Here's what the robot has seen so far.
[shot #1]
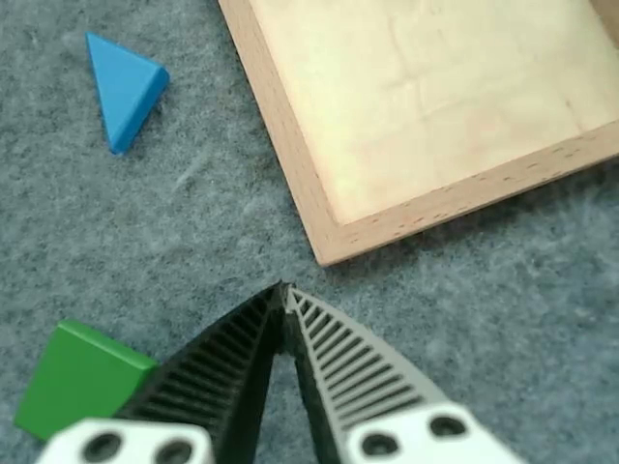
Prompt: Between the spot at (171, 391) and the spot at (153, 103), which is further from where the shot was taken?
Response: the spot at (153, 103)

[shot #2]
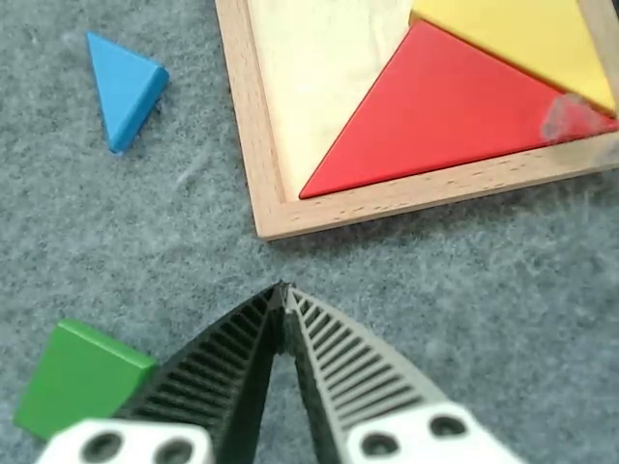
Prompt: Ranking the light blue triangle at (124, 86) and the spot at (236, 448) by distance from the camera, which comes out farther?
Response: the light blue triangle at (124, 86)

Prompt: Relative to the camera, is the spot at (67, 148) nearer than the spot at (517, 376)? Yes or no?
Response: no

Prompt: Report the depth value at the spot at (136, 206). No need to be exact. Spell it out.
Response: fifteen centimetres

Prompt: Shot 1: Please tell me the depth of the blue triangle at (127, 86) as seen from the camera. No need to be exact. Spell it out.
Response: fifteen centimetres

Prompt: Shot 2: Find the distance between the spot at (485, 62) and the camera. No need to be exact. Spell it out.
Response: thirteen centimetres

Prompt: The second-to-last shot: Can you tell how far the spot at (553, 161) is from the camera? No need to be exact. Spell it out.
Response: thirteen centimetres

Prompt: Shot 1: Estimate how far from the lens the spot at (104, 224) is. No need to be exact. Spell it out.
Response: fifteen centimetres

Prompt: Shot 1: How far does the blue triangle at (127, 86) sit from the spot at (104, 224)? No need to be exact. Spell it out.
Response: five centimetres

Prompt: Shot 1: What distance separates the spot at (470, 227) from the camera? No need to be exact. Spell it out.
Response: thirteen centimetres

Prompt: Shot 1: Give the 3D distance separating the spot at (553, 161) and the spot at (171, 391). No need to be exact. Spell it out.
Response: twelve centimetres

